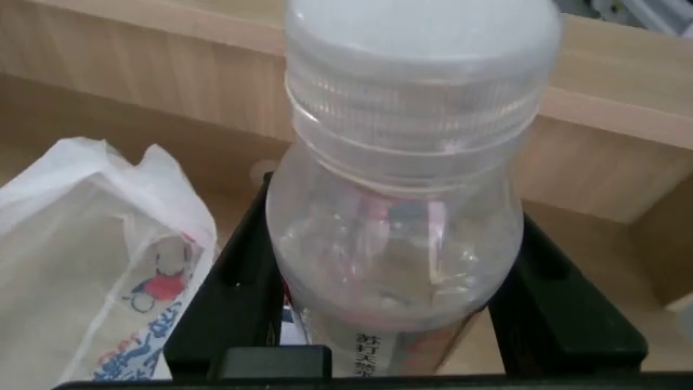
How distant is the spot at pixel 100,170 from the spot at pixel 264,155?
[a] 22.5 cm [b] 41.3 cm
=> [a]
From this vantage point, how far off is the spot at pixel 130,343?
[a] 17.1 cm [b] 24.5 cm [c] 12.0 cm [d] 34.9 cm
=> [d]
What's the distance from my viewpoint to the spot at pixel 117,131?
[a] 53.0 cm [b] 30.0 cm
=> [a]
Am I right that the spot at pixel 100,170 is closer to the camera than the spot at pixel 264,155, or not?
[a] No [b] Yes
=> [b]
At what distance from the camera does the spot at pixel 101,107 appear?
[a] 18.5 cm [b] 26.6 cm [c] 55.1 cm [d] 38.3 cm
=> [c]
